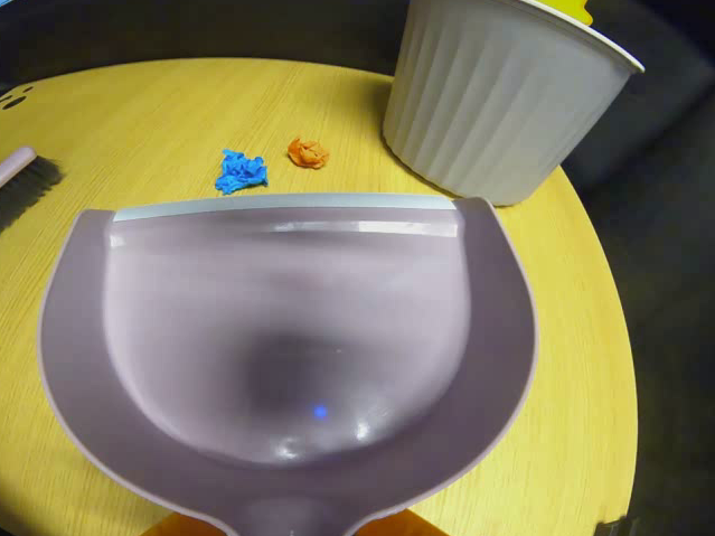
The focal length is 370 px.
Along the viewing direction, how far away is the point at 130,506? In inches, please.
The depth is 5.4 inches.
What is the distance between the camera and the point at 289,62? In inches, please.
About 20.9 inches.
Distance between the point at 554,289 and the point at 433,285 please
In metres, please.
Roughly 0.218 metres.
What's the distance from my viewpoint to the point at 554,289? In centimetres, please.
32.1 centimetres from the camera.
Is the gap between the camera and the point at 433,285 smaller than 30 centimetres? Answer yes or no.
yes
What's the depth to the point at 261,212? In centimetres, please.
Maybe 16.4 centimetres.
